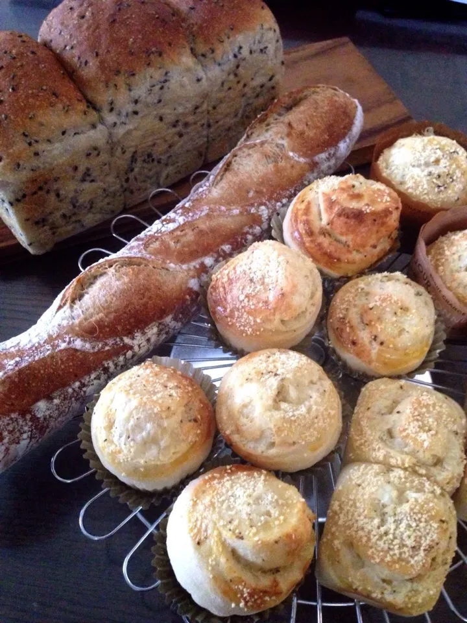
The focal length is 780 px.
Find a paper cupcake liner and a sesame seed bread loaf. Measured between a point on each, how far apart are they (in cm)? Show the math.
Paper cupcake liner: at (165, 493), depth ≈ 38.5 cm
Sesame seed bread loaf: at (387, 538), depth ≈ 34.8 cm
Offset in the image plane ≈ 10.3 cm
Depth offset = 38.5 − 34.8 = 3.7 cm
Total distance = √(offset in the image plane² + depth offset²) = √(10.3² + 3.7²) = 10.9 cm
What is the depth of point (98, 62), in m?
0.477
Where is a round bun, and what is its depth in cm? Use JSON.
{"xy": [239, 539], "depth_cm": 33.7}
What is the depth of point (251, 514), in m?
0.344
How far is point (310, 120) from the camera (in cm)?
51.3
